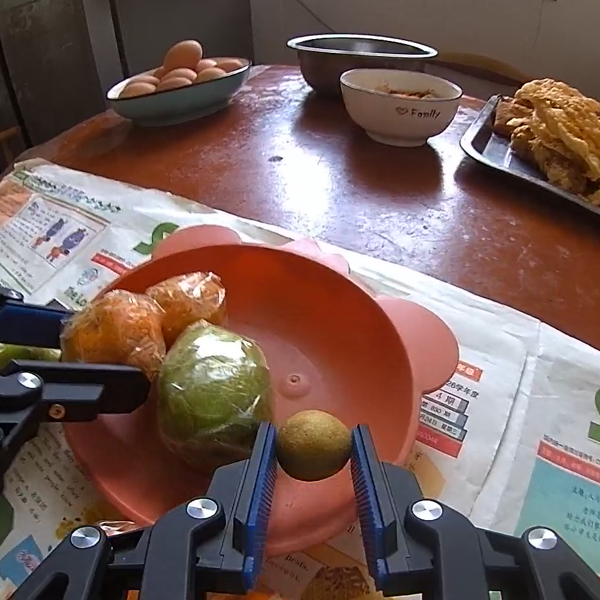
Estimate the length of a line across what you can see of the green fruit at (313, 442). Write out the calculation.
Physical size ≈ 2.2 cm
Edge pixels: (313, 410), (313, 480)
Apparent size = 480 - 410 = 70 px
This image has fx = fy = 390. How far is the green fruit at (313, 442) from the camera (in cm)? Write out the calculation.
Distance = focal length * physical size / apparent size = 390 * 2.2 / 70 = 12.3 cm
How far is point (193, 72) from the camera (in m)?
0.374
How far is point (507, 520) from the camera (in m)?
0.128
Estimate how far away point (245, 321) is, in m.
0.186
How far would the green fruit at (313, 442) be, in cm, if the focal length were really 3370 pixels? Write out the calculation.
Distance = focal length * physical size / apparent size = 3370 * 2.2 / 70 = 105.9 cm
